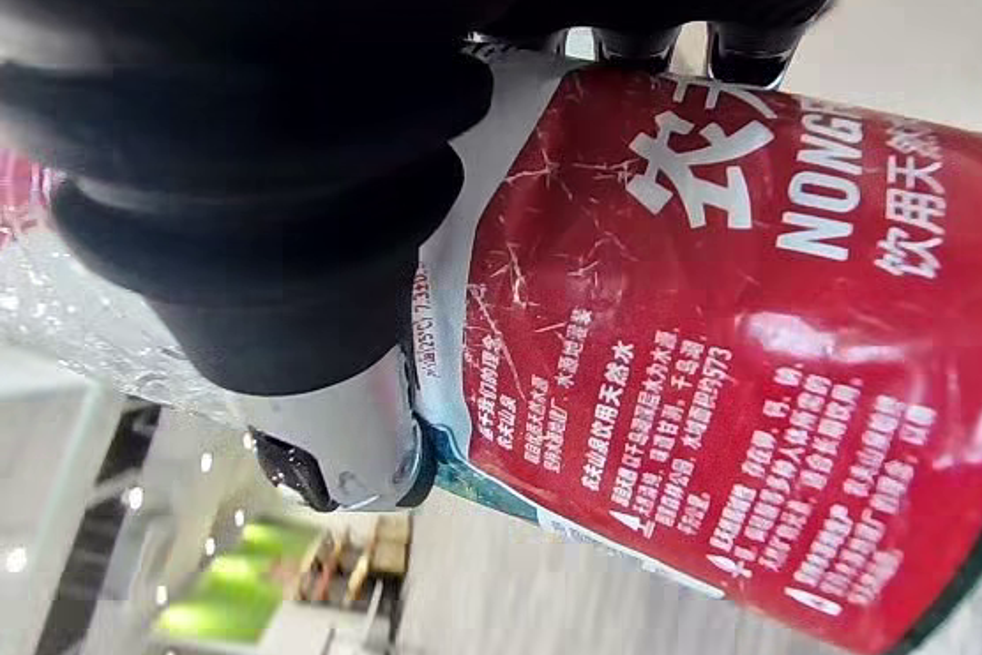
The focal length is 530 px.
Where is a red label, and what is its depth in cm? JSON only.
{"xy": [763, 313], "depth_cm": 6.7}
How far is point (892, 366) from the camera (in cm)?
6.5
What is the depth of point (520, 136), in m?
0.08
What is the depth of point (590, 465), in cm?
7.8
